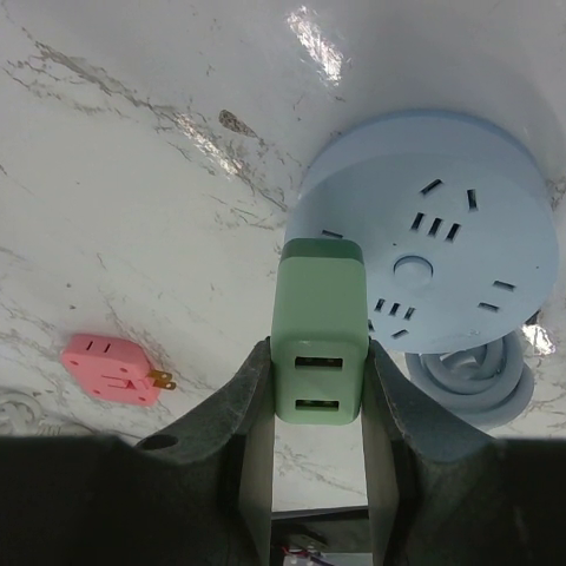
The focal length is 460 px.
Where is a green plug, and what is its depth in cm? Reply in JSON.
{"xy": [320, 324], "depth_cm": 12.6}
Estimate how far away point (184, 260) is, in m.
0.236
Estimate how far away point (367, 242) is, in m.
0.162
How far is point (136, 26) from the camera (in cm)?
15.2
